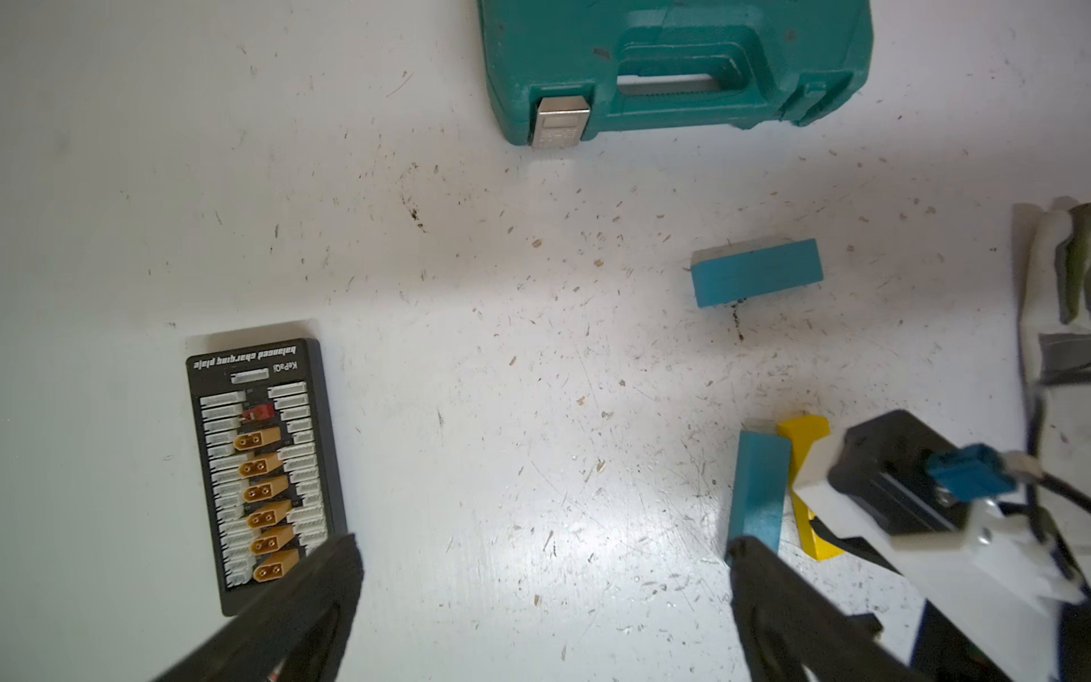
the lone blue block measured length: 0.09 m
width across the lone blue block: 0.03 m
depth at the lone blue block: 0.27 m
